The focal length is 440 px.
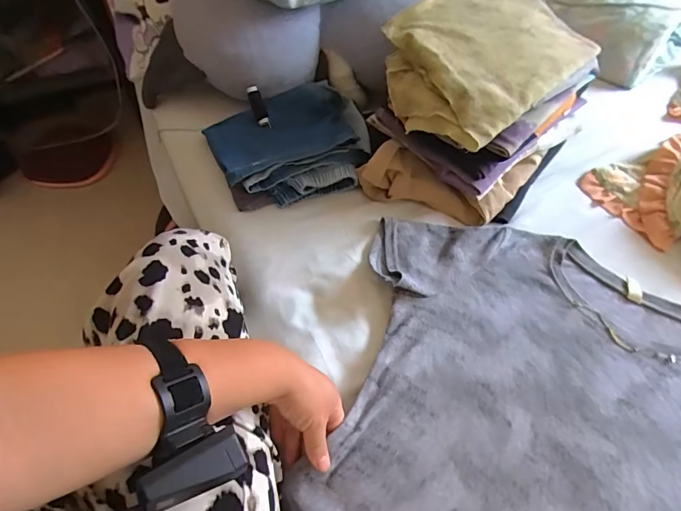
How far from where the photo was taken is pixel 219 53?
2.182 ft

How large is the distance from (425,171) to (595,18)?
1.591 feet

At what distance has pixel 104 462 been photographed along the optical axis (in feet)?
0.879

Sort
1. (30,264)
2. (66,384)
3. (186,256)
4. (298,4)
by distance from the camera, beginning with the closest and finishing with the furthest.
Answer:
(66,384)
(186,256)
(298,4)
(30,264)

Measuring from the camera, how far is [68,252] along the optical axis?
160.4 centimetres

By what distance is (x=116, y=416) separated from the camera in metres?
0.271

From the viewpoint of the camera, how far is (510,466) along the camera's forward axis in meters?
0.445

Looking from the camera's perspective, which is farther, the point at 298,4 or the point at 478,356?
the point at 298,4

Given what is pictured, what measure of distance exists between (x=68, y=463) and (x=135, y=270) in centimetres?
19.9

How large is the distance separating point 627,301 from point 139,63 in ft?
2.805

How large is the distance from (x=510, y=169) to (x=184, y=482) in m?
0.574

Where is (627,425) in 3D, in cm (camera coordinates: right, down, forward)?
(30.6, 18.2, 47.6)

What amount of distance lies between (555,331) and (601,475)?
158 millimetres

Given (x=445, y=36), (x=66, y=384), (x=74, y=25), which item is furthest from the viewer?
(x=74, y=25)

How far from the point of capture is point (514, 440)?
46.0cm

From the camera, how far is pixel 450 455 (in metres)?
0.450

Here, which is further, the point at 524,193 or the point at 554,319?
the point at 524,193

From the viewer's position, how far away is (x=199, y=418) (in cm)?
31.5

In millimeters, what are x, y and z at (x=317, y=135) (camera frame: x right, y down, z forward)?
(-34, -174, 633)

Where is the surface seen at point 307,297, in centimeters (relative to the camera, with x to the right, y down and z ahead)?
(-4.1, 5.3, 54.2)

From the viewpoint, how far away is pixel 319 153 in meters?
0.611

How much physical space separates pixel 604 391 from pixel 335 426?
30.5 centimetres

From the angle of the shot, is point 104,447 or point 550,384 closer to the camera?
point 104,447
